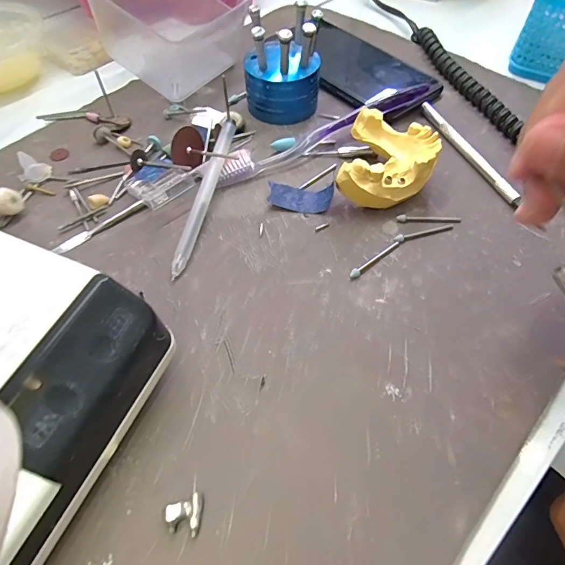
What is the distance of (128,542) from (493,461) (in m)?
0.16

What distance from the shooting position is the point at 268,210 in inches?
10.97

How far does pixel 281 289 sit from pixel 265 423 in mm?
78

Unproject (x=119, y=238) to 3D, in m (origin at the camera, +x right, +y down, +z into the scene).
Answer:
(-0.106, -0.029, 0.268)

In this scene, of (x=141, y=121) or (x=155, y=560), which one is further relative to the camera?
(x=141, y=121)

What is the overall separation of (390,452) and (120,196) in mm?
234

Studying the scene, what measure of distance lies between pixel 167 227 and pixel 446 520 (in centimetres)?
22.3

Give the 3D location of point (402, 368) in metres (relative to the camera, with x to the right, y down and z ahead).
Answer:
(0.063, 0.045, 0.216)

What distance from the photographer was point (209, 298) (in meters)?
0.24

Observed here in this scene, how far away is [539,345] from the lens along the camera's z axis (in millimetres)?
222

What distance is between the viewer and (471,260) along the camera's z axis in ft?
0.83

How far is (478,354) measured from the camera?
220 millimetres

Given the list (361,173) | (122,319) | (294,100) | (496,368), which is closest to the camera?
(122,319)

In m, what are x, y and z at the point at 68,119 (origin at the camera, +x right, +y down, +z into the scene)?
(-0.175, -0.134, 0.337)

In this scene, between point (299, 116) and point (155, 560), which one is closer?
point (155, 560)

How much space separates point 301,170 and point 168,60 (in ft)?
0.44

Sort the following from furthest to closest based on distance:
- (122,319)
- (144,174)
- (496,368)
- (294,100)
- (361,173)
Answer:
(294,100) → (144,174) → (361,173) → (496,368) → (122,319)

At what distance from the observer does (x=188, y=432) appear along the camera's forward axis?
0.651 ft

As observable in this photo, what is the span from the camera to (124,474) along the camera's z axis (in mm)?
188

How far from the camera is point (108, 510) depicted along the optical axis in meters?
0.18

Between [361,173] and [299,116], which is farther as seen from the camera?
[299,116]

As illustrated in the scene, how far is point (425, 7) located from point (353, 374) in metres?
0.45

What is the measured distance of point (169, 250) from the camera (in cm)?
26.2
